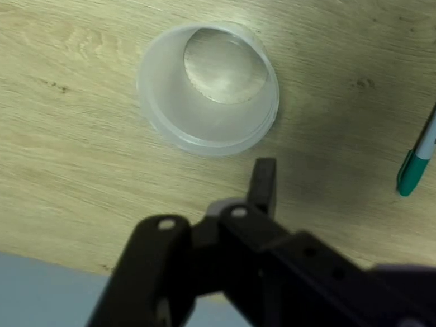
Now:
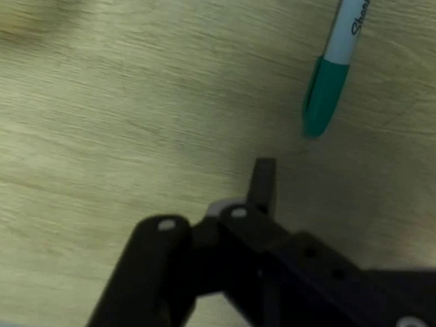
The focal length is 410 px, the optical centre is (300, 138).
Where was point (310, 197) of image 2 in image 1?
[394, 228]
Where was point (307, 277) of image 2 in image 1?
on the gripper
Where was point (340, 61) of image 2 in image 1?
[426, 157]
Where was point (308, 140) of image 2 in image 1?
[398, 195]
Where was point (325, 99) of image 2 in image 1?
[414, 177]
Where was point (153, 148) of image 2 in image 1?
[300, 196]
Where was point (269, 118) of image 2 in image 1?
[375, 182]
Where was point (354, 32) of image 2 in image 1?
out of view
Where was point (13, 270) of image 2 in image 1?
hidden
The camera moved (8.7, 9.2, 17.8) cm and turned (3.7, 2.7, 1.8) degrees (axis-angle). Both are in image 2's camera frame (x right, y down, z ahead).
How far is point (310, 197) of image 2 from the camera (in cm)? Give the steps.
In image 1: (394, 228)
Lens distortion: small
Without the rotation = (394, 228) rotated by (-3.7, -2.7, -1.8) degrees = (378, 252)
Parallax in x = 378 - 310 = 68 px
Pixels from centre = 378 - 300 = 78 px
Depth = (focal length · move right - pixels from centre · move ahead) / parallax = (410 · 8.7 - 78 · 17.8) / 68 = (3567 - 1388.4) / 68 = 2178.6 / 68 = 32.0 cm
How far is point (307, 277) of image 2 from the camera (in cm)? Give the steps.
In image 1: it moves with the camera, so can't triangulate
Depth by eye ≈ 8.6 cm
